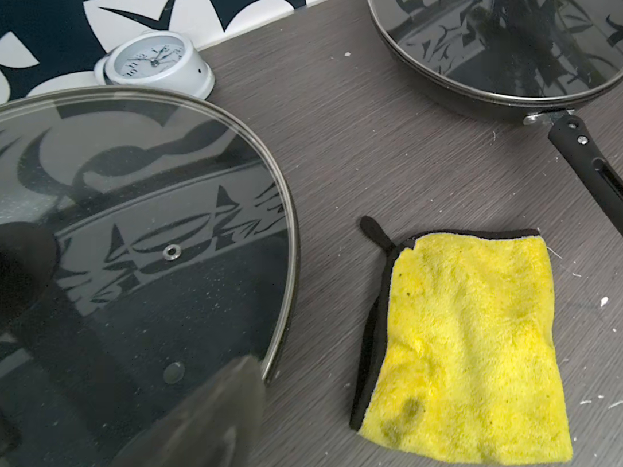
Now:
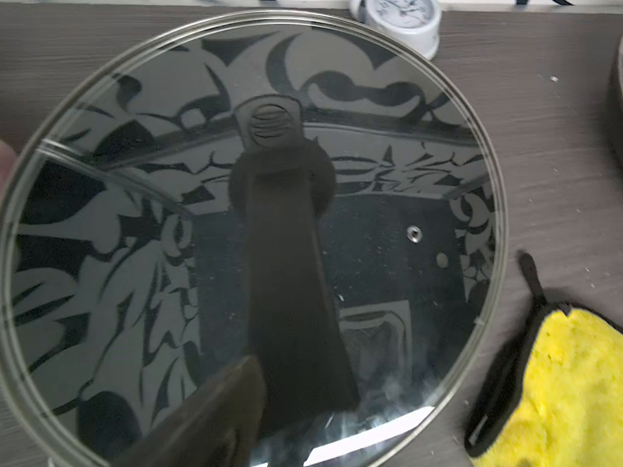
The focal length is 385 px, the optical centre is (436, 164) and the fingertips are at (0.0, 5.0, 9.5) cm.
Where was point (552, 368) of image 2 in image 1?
[415, 303]
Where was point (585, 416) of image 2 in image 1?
[459, 326]
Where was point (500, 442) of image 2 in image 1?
[375, 398]
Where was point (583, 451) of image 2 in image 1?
[466, 358]
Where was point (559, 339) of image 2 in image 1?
[413, 274]
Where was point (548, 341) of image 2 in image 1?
[402, 281]
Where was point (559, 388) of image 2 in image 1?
[428, 315]
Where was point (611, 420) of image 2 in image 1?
[476, 313]
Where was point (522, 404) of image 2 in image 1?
[392, 352]
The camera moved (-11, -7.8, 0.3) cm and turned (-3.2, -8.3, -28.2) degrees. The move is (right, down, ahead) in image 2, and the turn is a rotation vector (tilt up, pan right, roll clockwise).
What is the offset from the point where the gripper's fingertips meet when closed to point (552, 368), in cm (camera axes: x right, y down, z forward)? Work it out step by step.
In image 1: (415, 303)
Lens distortion: small
With the camera's turn undone = (415, 303) rotated by (3.2, 8.3, 28.2) degrees = (412, 266)
Shift in x = 412 - 552 = -140 px
Pixels from centre = 412 - 436 = -24 px
Depth = (focal length * move right - pixels from centre * move ahead) / shift = (385 * (-11) - (-24) * 0.3) / (-140) = (-4235 - (-7.2)) / (-140) = -4227.8 / (-140) = 30.2 cm
Right of the camera: about 9.1 cm
Down from the camera: about 15.0 cm
Offset = (right, down, depth) - fingertips = (9.1, 15.0, 30.2) - (0.0, 5.0, 9.5) = (9.1, 10.0, 20.7) cm
Between the fingers? no
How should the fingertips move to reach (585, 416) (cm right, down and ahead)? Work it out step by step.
In image 1: (459, 326)
Lens distortion: small
With the camera's turn undone = (459, 326) rotated by (3.2, 8.3, 28.2) degrees = (439, 308)
Shift in x = 439 - 585 = -146 px
Pixels from centre = 439 - 436 = 3 px
Depth = (focal length * move right - pixels from centre * move ahead) / shift = (385 * (-11) - 3 * 0.3) / (-146) = (-4235 - 0.9) / (-146) = -4235.9 / (-146) = 29.0 cm
Right of the camera: about 11.2 cm
Down from the camera: about 17.8 cm
Offset = (right, down, depth) - fingertips = (11.2, 17.8, 29.0) - (0.0, 5.0, 9.5) = (11.2, 12.8, 19.5) cm
Between the fingers? no
